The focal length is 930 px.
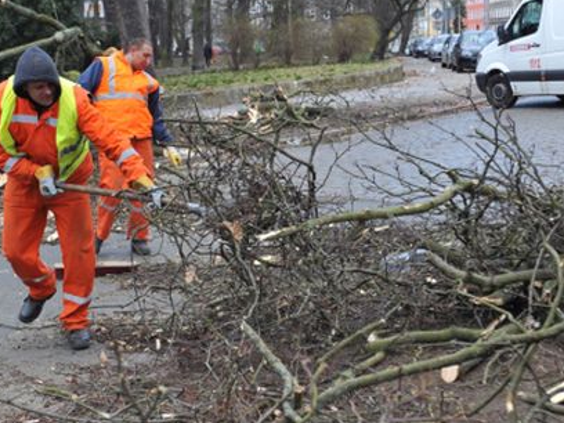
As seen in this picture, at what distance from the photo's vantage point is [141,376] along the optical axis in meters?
4.32

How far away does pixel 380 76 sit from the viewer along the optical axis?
25364 mm

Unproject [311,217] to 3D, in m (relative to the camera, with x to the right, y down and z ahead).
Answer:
(0.16, 0.03, 5.00)

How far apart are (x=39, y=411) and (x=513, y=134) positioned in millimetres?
2664

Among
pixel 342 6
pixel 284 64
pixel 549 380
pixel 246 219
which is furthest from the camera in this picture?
pixel 342 6

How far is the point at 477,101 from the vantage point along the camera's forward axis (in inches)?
765

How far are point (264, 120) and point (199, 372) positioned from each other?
1.87m

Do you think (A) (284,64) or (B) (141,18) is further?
(A) (284,64)

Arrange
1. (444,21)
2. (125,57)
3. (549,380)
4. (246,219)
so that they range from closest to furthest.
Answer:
(549,380) → (246,219) → (125,57) → (444,21)

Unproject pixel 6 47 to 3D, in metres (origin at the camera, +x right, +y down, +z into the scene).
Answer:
(-4.91, -2.92, 16.55)

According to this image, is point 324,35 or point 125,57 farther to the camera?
point 324,35

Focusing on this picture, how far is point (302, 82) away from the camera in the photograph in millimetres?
19682

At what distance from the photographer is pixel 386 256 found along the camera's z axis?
476cm

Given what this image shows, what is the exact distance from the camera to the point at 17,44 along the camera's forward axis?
16671 mm

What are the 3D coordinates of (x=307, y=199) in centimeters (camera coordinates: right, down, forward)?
(14, -6, 500)

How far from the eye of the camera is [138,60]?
7.20m

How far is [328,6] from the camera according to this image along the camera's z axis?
46553 mm

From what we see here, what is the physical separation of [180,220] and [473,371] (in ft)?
5.62

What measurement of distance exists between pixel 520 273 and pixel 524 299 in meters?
0.29

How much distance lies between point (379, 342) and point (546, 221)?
1.38 m

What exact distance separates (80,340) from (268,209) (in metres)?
1.28

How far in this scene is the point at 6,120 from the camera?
496 centimetres
